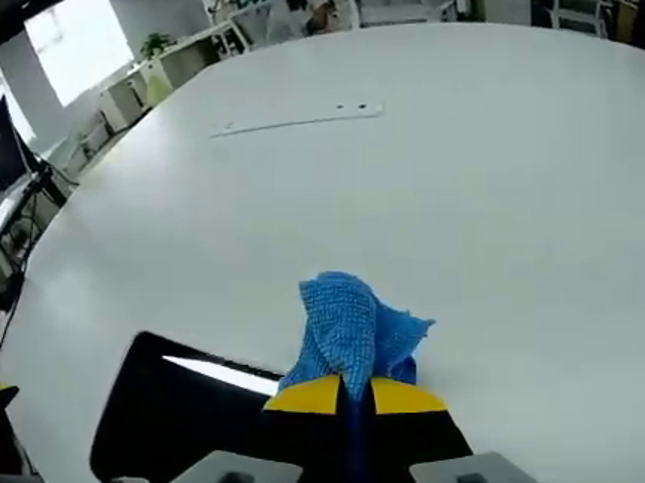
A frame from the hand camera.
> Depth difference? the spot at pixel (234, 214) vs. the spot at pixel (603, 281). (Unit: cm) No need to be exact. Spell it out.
Seventeen centimetres
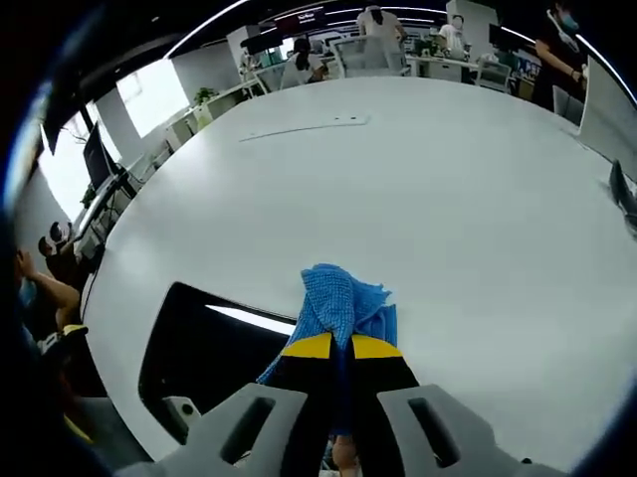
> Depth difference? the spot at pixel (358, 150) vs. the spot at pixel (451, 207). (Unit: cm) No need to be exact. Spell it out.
Nine centimetres
